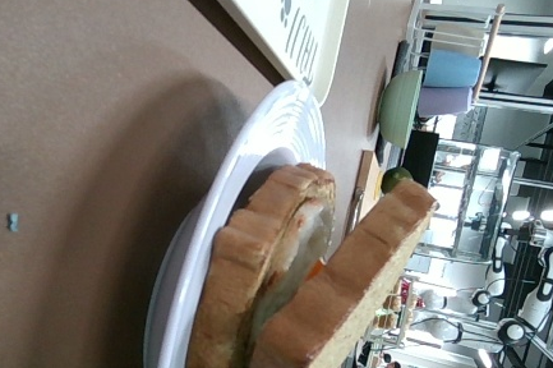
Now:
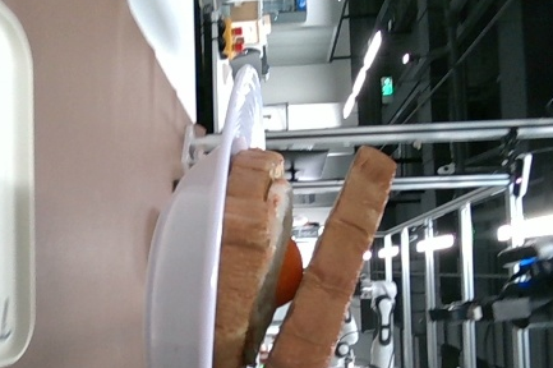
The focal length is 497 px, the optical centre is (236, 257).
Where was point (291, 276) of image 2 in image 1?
moved
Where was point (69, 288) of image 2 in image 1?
[340, 79]
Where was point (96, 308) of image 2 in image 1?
[344, 121]
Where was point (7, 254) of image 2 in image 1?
out of view
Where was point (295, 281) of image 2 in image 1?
moved
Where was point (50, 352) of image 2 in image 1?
hidden
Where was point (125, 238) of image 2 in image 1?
[369, 68]
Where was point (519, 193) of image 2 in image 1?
out of view
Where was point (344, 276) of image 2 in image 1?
moved
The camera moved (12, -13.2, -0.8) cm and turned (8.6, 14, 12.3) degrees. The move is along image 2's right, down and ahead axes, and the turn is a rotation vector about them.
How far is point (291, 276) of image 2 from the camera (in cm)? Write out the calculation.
In image 1: it moved, so can't triangulate
Depth by eye ≈ 18.8 cm
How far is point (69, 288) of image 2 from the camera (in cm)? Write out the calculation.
In image 1: (340, 79)
Lens distortion: small
Without the rotation = (340, 79) rotated by (-8.6, -14, -12.3) degrees = (186, 157)
Shift in y = 157 - 288 = -131 px
Pixels from centre = 157 - 257 = -100 px
Depth = (focal length × move down - pixels from centre × move ahead) / shift = (497 × (-13.2) - (-100) × (-0.8)) / (-131) = (-6560.4 - 80) / (-131) = -6640.4 / (-131) = 50.7 cm
